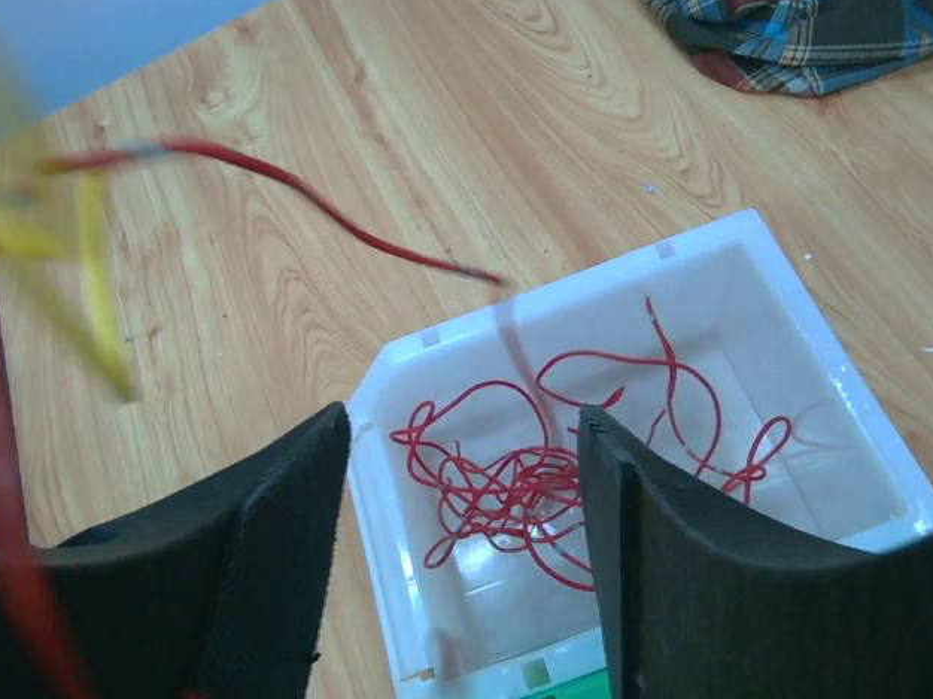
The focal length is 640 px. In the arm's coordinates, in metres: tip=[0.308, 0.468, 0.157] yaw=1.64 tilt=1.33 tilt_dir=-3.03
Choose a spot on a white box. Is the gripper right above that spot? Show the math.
White box: pixel (476, 616)
Spot straight below the gripper: (530, 526)
Gap right in the image ≈ -0.023 m
Gap up in the image ≈ -0.034 m
Image right, in the arm's axes = (cos(yaw), sin(yaw)) = (cos(1.64), sin(1.64)) = (-0.069, 0.998)
Image up, in the arm's axes = (-sin(yaw), cos(yaw)) = (-0.998, -0.069)
Move = gap right × image right + gap up × image up = -0.023 × (-0.069, 0.998) + (-0.034) × (-0.998, -0.069) = (0.036, -0.021) m
Goal = tip + move = (0.308, 0.468) + (0.036, -0.021) = (0.344, 0.447) m
Distance to move = √(0.036² + (-0.021)²) = 0.042 m
Lined up (within 0.02 m)? 0.042 ≥ 0.02, so no
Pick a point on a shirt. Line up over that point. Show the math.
Shirt: pixel (796, 39)
Spot straight below the gripper: (530, 526)
Gap right in the image ≈ 0.146 m
Gap up in the image ≈ 0.233 m
Image right, in the arm's axes = (cos(yaw), sin(yaw)) = (cos(1.64), sin(1.64)) = (-0.069, 0.998)
Image up, in the arm's axes = (-sin(yaw), cos(yaw)) = (-0.998, -0.069)
Move = gap right × image right + gap up × image up = 0.146 × (-0.069, 0.998) + 0.233 × (-0.998, -0.069) = (-0.243, 0.130) m
Goal = tip + move = (0.308, 0.468) + (-0.243, 0.130) = (0.065, 0.598) m
Distance to move = √((-0.243)² + 0.130²) = 0.276 m
Already lined up (within 0.02 m)? 0.276 ≥ 0.02, so no
